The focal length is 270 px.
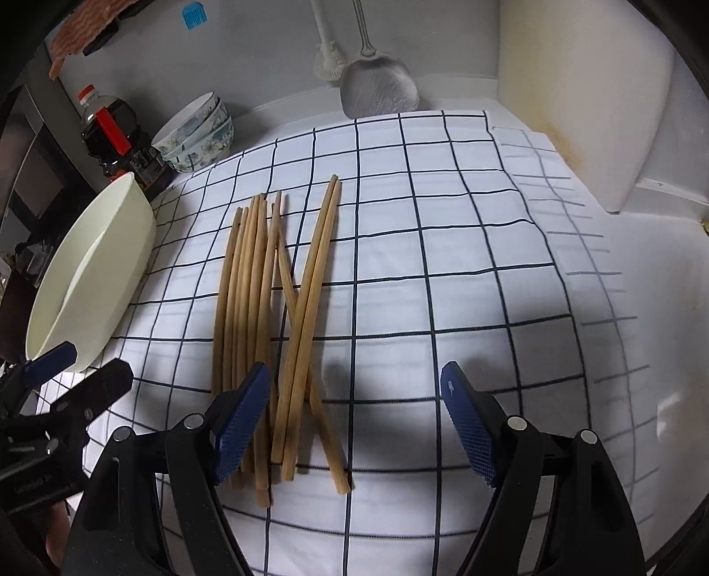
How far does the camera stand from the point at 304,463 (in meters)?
0.128

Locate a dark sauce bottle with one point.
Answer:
(115, 133)

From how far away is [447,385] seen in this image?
10.7cm

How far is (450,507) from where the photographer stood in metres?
0.102

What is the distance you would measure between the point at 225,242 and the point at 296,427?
0.176 m

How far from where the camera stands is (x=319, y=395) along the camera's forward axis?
0.471 feet

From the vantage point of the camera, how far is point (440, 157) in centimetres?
22.2

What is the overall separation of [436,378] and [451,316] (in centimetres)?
3.8

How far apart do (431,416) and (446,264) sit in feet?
0.310

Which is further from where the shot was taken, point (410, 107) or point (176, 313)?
point (410, 107)

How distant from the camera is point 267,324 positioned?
0.558 ft

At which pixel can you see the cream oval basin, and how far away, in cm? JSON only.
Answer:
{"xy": [129, 248], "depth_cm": 19.8}

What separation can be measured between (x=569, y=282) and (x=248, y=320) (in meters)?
0.218

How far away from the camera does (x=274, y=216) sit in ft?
0.724

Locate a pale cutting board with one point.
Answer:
(585, 89)

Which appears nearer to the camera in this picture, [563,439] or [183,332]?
[563,439]

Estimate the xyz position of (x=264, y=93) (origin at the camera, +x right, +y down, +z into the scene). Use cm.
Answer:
(-13.6, -31.2, 30.1)

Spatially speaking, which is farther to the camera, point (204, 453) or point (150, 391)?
point (150, 391)

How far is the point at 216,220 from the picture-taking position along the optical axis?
246mm

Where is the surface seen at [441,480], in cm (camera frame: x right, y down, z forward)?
(4.3, 8.9, 11.1)

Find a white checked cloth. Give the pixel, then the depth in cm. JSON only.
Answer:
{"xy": [443, 266], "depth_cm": 16.9}

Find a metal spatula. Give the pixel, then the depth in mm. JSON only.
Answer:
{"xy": [379, 84], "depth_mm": 234}
